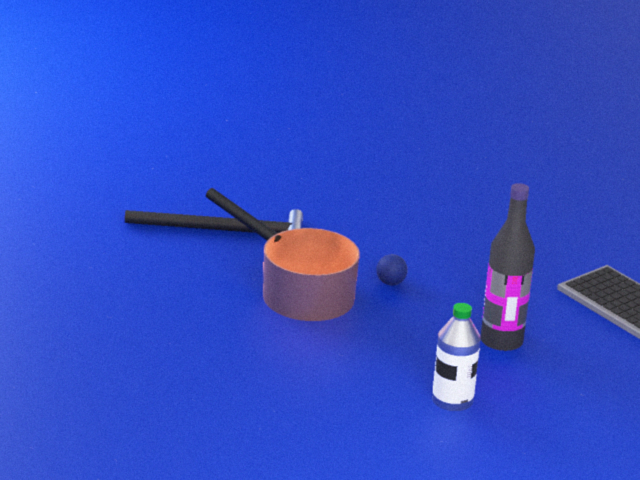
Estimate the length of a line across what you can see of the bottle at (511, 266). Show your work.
True size ~ 7.3 cm
Opposite edges: (489, 264), (532, 269)
Apparent size = sqrt((532 - 489)**2 + (269 - 264)**2) = 43 px
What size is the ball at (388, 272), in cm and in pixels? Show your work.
True size ~ 5.4 cm
Opposite edges: (381, 280), (402, 259)
Apparent size = sqrt((402 - 381)**2 + (280 - 259)**2) = 30 px
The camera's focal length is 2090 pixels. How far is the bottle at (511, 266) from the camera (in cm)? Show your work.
Distance from the camera = focal length * true size / apparent size = 2090 * 7.3 / 43 = 354.8 cm
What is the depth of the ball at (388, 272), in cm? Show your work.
Distance from the camera = focal length * true size / apparent size = 2090 * 5.4 / 30 = 376.2 cm
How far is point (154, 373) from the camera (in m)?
3.50
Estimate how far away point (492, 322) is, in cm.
361.7
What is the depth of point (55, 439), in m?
3.32
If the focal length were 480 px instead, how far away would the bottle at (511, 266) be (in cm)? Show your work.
Distance from the camera = focal length * true size / apparent size = 480 * 7.3 / 43 = 81.5 cm
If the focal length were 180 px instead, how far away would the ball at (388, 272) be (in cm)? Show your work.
Distance from the camera = focal length * true size / apparent size = 180 * 5.4 / 30 = 32.4 cm
